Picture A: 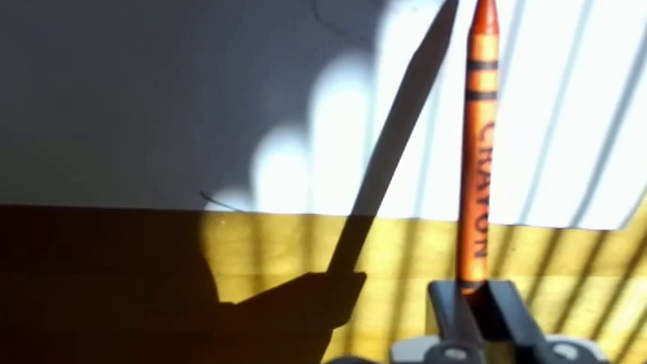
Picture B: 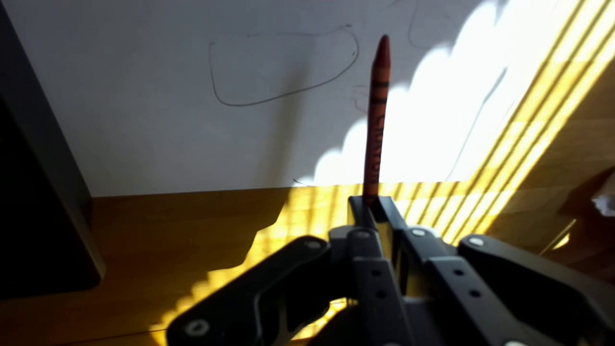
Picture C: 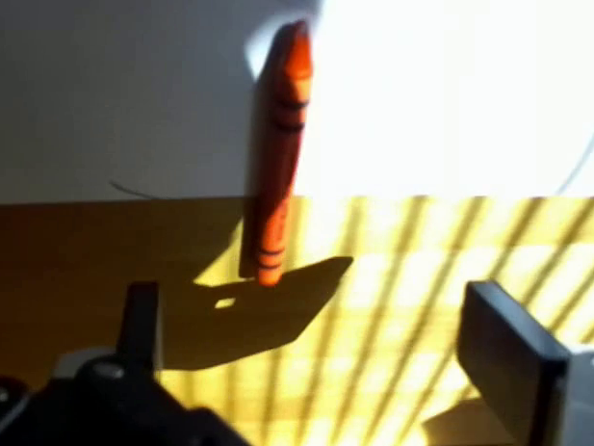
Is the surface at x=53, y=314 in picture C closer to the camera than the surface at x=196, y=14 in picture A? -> no
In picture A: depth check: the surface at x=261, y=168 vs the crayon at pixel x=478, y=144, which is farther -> the surface at x=261, y=168
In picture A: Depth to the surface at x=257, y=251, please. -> approximately 206mm
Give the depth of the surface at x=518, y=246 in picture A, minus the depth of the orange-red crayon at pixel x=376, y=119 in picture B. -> 61mm
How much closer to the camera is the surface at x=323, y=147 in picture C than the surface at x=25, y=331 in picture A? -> 62mm
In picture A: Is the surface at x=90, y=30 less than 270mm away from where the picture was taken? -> yes
